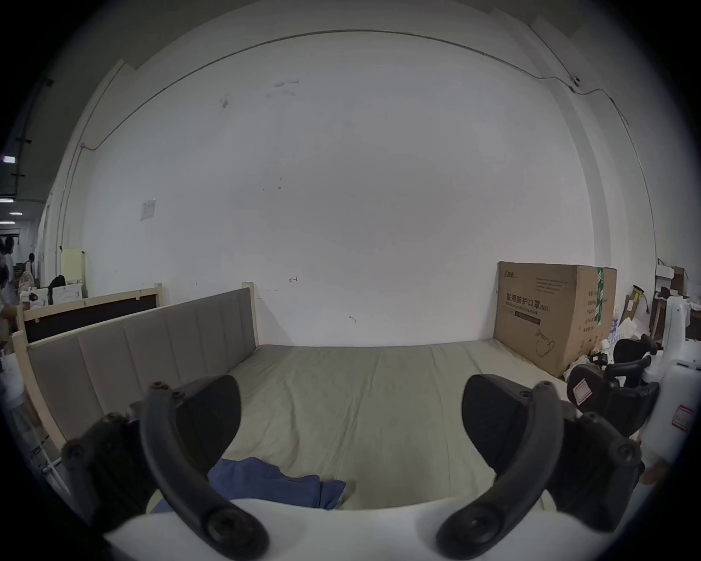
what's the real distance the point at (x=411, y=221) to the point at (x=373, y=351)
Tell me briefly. Around 74.4 cm, point to point.
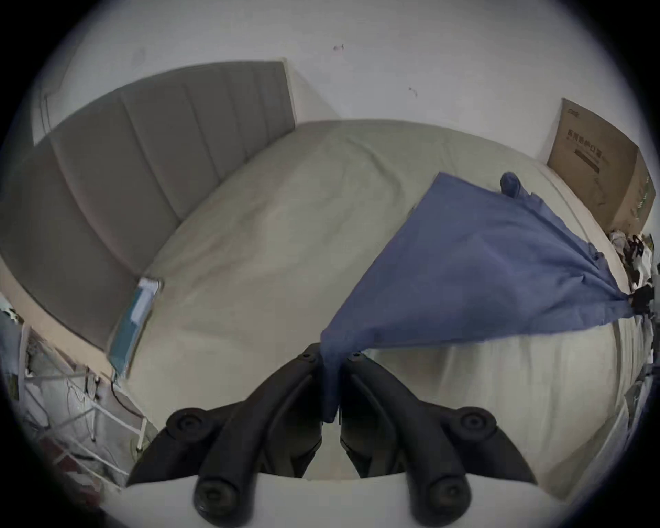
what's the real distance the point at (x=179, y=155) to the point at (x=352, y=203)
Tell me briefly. Around 39.0 cm, point to point.
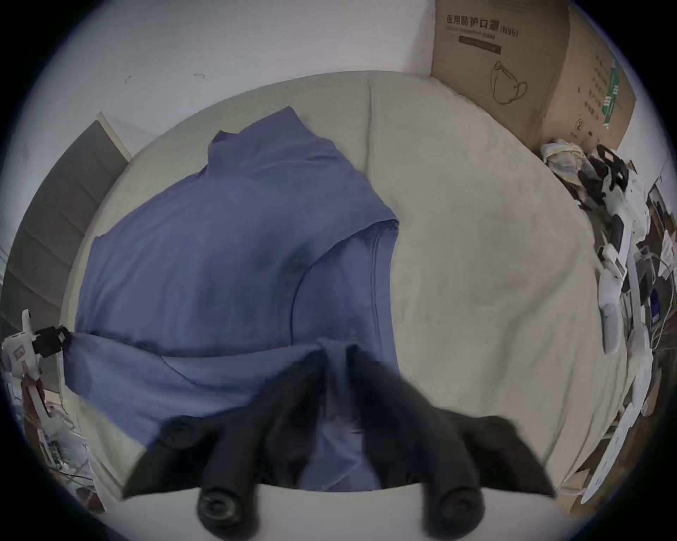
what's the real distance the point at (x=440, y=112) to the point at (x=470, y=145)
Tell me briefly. Around 13.7 cm, point to point.
